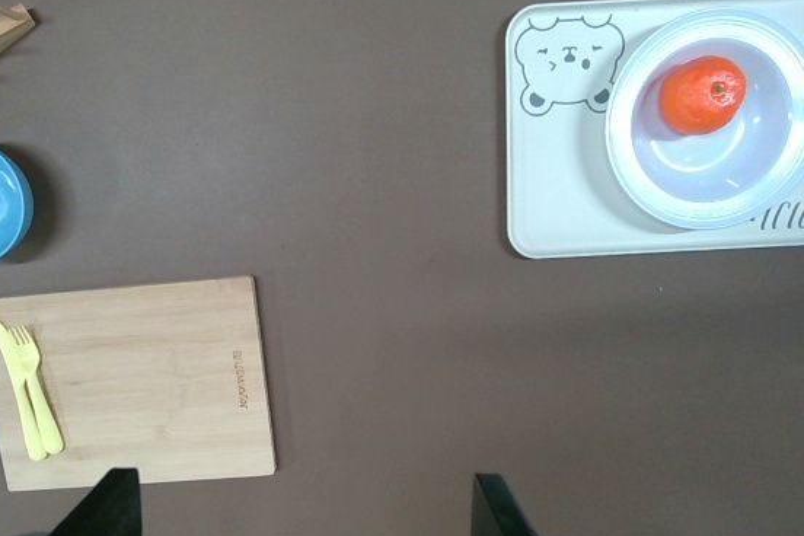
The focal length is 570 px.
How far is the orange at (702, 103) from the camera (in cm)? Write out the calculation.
Real size ≈ 7.4 cm
Opposite edges: (702, 57), (702, 133)
Apparent size = 133 - 57 = 76 px
Distance = focal length × real size / apparent size = 570 × 7.4 / 76 = 55.5 cm
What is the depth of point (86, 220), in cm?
64.0
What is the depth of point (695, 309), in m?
0.639
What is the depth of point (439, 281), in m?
0.644
